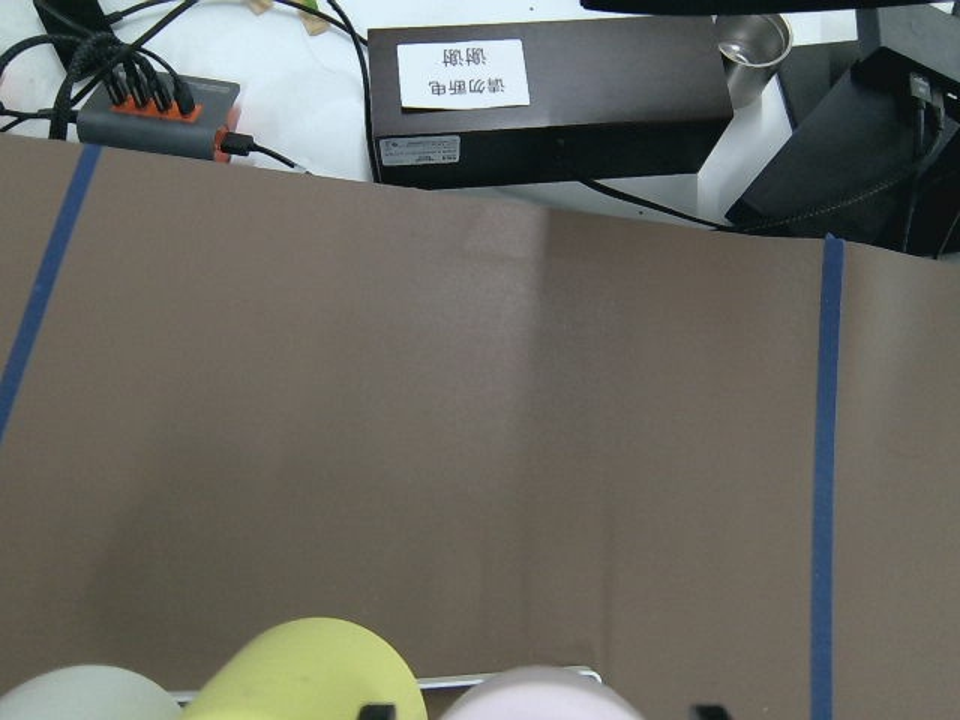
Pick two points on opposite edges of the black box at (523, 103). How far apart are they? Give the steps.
True size ≈ 22.4 cm
Endpoints: (373, 109), (728, 95)
Size in pixels = sqrt((728 - 373)^2 + (109 - 95)^2) = 355 px
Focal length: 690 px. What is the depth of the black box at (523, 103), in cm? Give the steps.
Depth = focal length * true size / size in pixels = 690 * 22.4 / 355 = 43.5 cm
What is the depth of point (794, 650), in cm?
31.8
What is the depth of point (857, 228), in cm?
44.9
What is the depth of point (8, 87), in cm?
48.9
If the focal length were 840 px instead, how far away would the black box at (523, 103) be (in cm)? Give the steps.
Depth = focal length * true size / size in pixels = 840 * 22.4 / 355 = 53.0 cm
